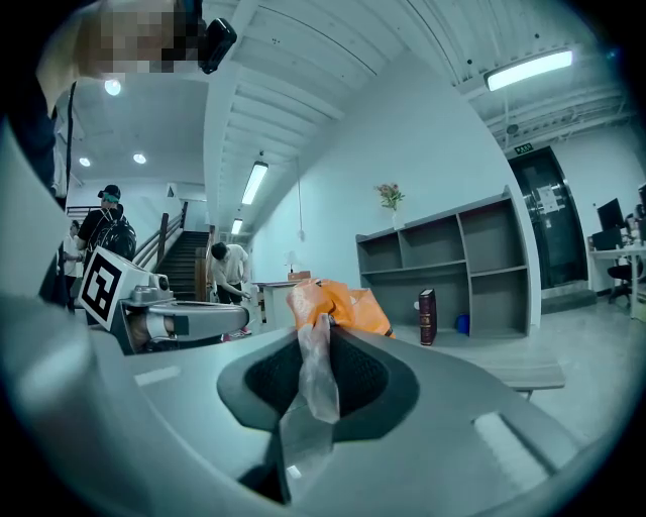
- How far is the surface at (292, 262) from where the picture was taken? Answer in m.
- It's about 1.903 metres away.
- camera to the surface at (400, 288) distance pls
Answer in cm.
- The depth is 88.7 centimetres.
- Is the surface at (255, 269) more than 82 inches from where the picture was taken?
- yep
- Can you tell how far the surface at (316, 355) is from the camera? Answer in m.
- 0.095 metres, roughly.
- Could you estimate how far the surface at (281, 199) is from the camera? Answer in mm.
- About 2570 millimetres from the camera.
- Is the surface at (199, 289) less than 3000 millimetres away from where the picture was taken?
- yep
